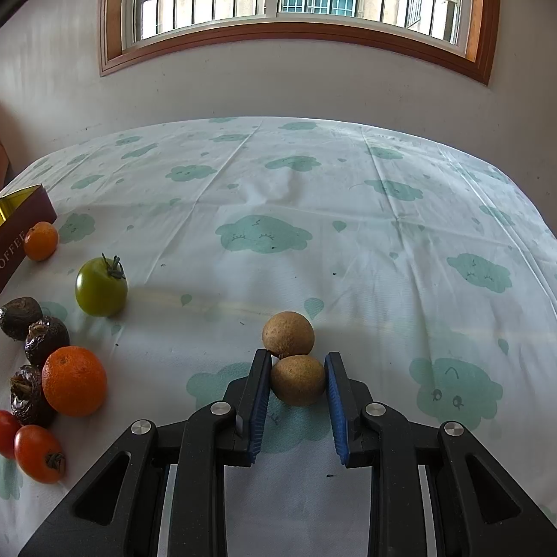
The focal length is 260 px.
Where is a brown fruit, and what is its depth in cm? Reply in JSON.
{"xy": [286, 333], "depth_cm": 11.8}
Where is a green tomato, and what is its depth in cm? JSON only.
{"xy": [101, 281], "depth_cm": 12.1}
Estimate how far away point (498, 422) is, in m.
0.10
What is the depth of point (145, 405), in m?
0.11
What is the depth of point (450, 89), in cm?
57.7
